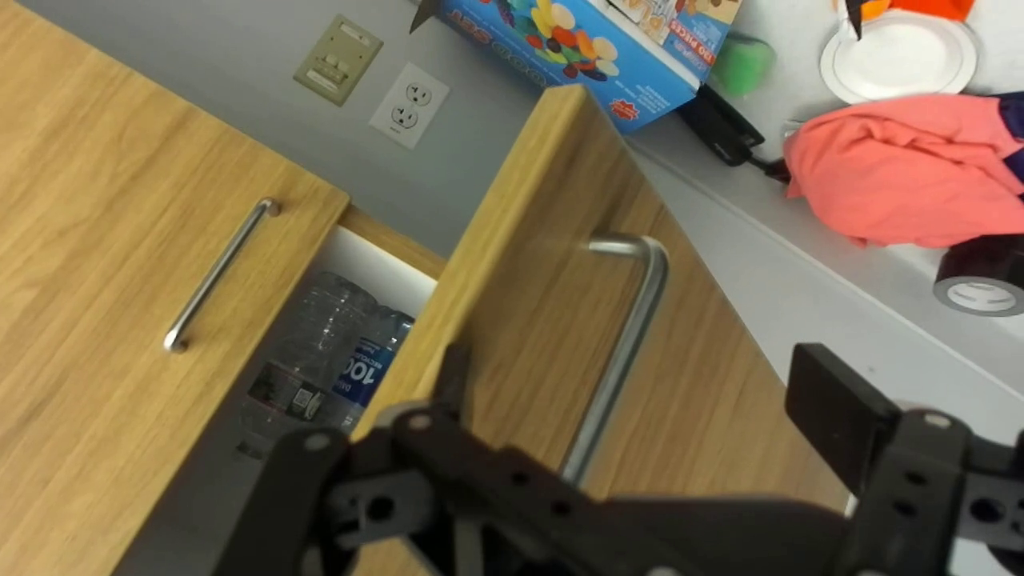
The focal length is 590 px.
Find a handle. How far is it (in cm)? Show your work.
Pixel: (268, 209)
Edges: (169, 351), (273, 199)
Size in the image = √((273 − 169)² + (351 − 199)²) = 184 px
Actual size ≈ 11.0 cm
Depth = focal length × actual size / size in the image = 590 × 11.0 / 184 = 35.3 cm
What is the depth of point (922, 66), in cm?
65.3
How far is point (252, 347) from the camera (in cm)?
36.0
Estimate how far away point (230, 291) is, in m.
0.36
